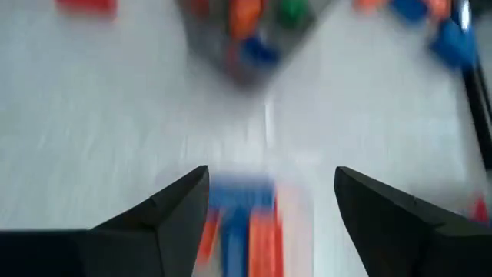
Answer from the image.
(1) Would moving the orange block at (243,15) rightward in the camera view bring it horizontally closer to the blue block at (453,47)?
Solution: Yes.
(2) Quick one: tapping the orange block at (243,15) to move it nearer the blue block at (453,47). right or left side, as seen in the image?
Solution: Left.
